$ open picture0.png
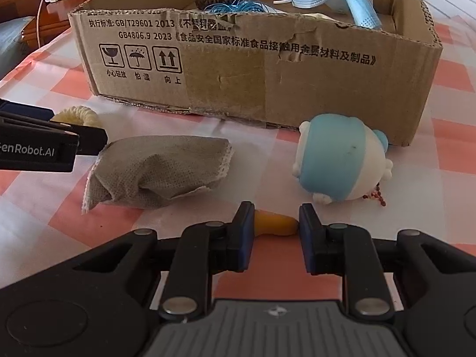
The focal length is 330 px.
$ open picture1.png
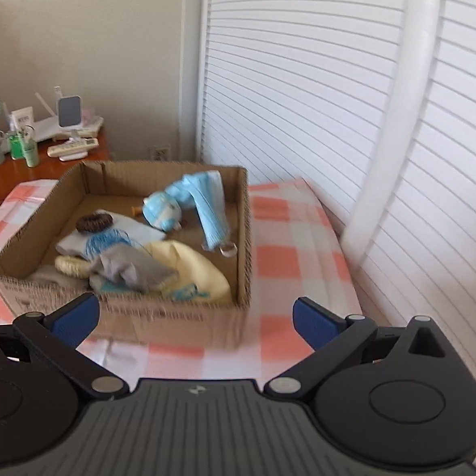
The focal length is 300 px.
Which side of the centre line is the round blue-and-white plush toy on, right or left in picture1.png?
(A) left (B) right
A
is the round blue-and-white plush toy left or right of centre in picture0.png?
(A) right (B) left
A
